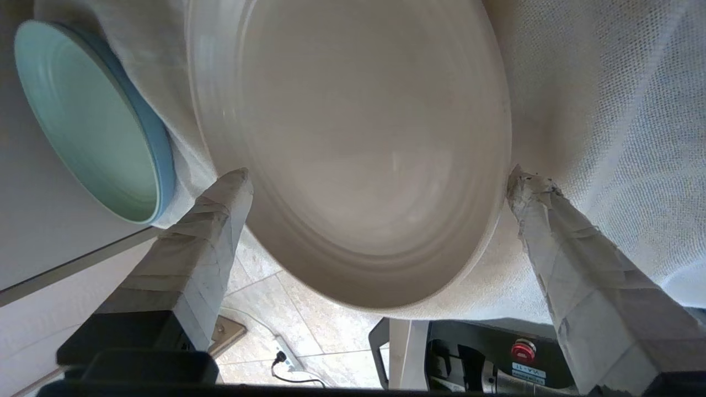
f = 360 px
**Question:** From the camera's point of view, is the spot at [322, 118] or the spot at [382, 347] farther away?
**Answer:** The spot at [382, 347]

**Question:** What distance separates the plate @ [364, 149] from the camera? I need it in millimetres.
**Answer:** Approx. 166 millimeters

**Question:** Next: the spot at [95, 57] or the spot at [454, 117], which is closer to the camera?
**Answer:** The spot at [454, 117]

